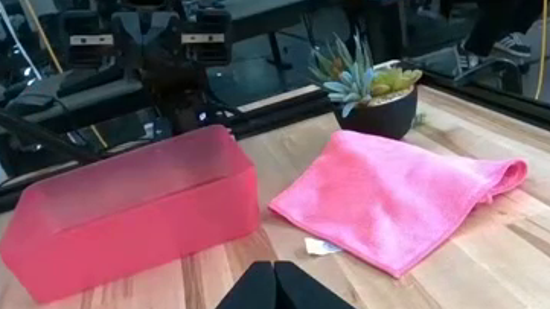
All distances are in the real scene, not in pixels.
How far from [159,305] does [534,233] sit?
1.015 feet

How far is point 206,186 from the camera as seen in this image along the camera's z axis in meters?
0.459

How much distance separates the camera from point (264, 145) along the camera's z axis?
720 mm

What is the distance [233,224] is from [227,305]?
1.336 ft

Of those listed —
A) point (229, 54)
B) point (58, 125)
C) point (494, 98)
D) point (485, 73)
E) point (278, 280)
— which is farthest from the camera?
point (58, 125)

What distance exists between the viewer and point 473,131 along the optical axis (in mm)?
601

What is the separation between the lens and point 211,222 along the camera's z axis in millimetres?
474

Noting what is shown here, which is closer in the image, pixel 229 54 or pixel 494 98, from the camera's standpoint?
pixel 229 54

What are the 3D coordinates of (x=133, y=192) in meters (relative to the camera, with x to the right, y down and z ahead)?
(-0.182, 0.049, 0.618)

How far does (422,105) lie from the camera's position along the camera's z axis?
723 mm

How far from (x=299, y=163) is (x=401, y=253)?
0.811 feet

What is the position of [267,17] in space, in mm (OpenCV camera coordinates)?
(-21, -314, 1173)

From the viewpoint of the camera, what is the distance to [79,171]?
59.5cm

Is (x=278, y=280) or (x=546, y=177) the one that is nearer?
(x=278, y=280)

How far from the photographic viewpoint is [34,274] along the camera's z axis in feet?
1.427

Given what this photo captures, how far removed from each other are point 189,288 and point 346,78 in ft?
1.004

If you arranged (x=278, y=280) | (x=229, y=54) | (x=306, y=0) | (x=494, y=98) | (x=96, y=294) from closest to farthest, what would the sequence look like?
(x=278, y=280), (x=96, y=294), (x=229, y=54), (x=494, y=98), (x=306, y=0)

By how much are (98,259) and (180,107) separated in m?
0.322

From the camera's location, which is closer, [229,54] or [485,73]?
[229,54]

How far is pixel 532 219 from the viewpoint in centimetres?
41.6

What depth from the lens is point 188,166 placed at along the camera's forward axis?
2.072 ft

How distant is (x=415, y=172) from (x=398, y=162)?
22 mm

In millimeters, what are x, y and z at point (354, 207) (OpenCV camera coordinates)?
(73, 51, 470)
